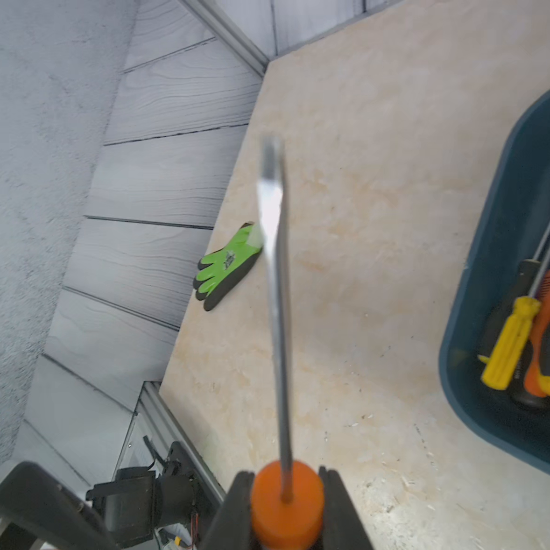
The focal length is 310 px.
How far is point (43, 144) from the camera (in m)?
0.537
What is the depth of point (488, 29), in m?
0.336
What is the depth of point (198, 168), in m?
0.656
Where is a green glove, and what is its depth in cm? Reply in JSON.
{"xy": [226, 265], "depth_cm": 55.8}
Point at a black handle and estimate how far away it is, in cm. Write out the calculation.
Location: (528, 265)
Edge pixels: (478, 356), (534, 260)
Size in the image = √((534 − 478)² + (356 − 260)²) = 111 px
Actual size ≈ 8.4 cm
Depth = focal length × actual size / size in the image = 310 × 8.4 / 111 = 23.5 cm
